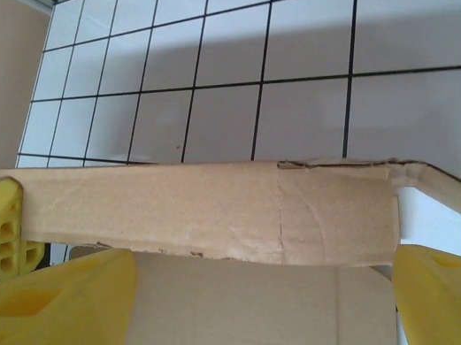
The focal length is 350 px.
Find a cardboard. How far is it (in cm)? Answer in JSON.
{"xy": [315, 212], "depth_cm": 14.9}
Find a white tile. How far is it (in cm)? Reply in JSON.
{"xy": [310, 26], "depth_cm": 37.3}
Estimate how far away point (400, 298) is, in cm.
8.8
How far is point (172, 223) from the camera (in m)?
0.175
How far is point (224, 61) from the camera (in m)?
0.425
